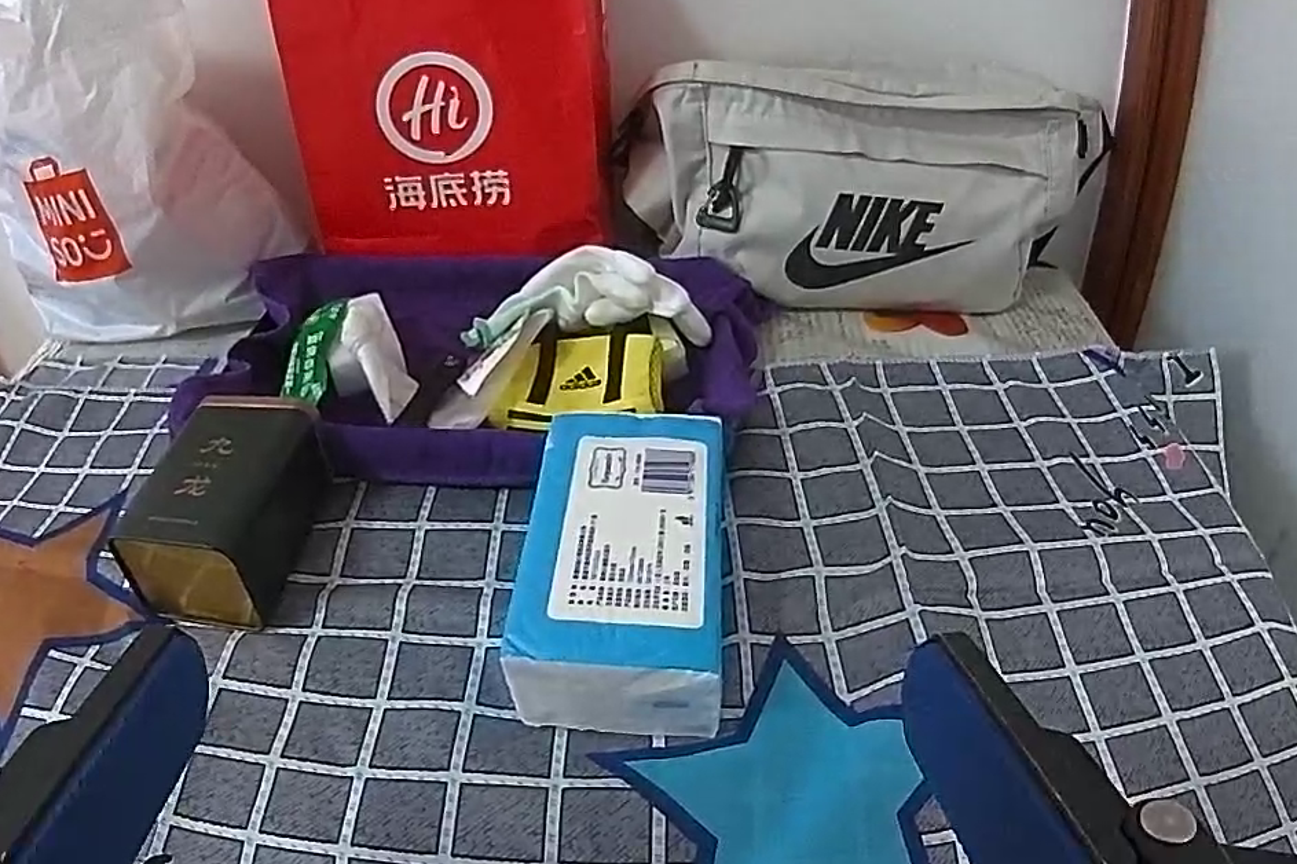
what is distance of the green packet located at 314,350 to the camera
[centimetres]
around 56 cm
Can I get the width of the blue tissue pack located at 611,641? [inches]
around 3 in
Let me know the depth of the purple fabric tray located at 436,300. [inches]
around 25 in
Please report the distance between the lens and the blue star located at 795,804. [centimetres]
around 31 cm
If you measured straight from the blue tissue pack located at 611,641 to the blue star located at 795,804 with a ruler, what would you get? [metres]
around 0.11 m
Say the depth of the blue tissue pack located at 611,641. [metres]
around 0.33 m
